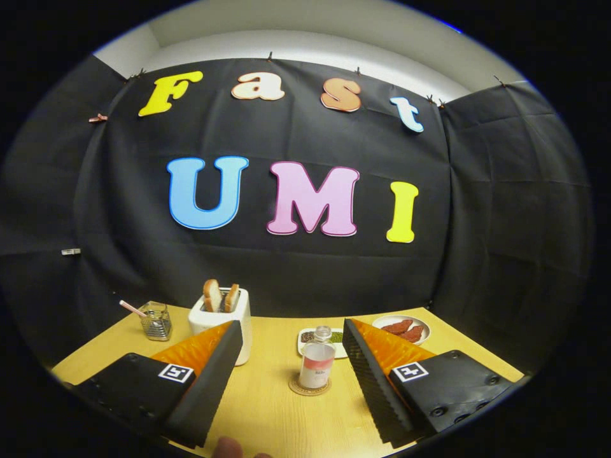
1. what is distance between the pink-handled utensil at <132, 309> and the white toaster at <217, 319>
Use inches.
11.1
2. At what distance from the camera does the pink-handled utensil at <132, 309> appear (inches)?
14.6
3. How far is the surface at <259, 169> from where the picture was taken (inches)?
28.9
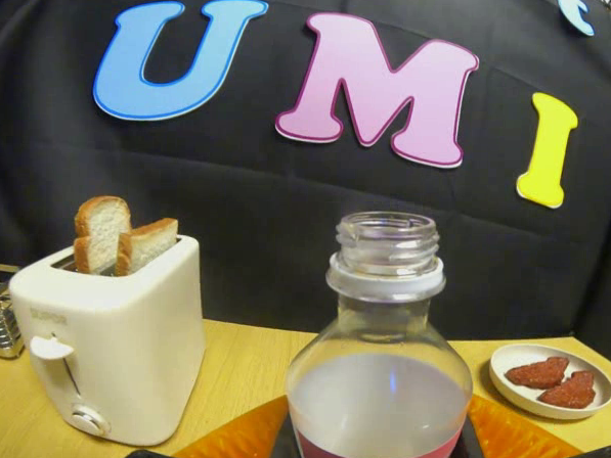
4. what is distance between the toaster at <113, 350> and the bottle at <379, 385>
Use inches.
7.3
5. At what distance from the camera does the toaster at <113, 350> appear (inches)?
7.2
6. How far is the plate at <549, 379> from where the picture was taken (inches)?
12.2
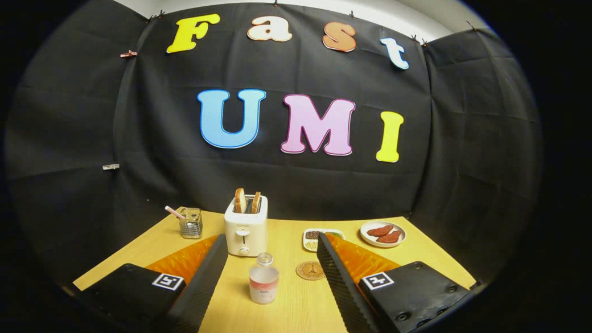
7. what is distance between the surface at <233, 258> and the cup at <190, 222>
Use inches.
8.0
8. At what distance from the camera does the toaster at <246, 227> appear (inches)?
18.4
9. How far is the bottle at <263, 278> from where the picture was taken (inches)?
11.1
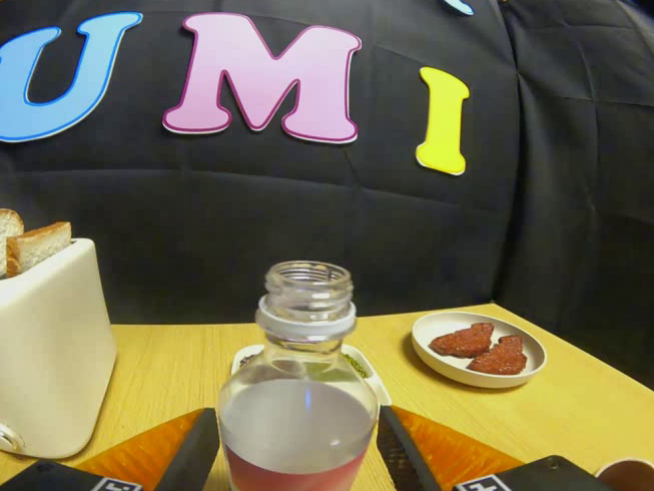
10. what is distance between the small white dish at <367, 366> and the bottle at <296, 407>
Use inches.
10.9
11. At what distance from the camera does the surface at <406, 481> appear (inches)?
3.4
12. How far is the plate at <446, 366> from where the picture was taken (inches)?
13.4
